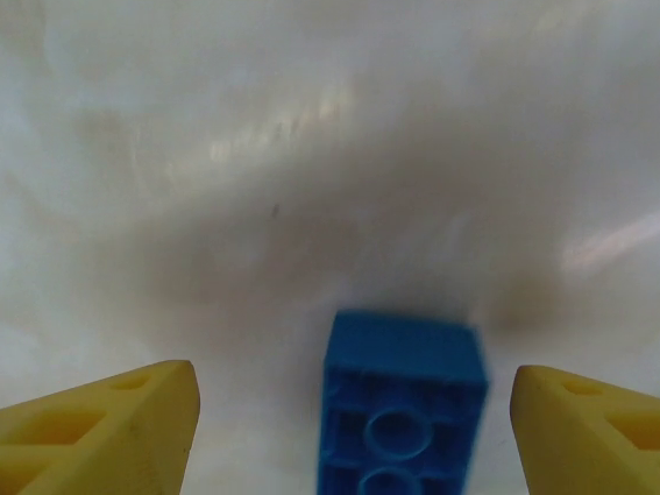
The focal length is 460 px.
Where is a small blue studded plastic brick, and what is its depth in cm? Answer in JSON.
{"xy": [404, 408], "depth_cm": 8.9}
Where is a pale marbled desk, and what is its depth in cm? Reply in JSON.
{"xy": [336, 111], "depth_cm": 9.5}
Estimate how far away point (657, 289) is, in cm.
10.1
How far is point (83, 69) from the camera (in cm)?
9.7
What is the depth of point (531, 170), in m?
0.095
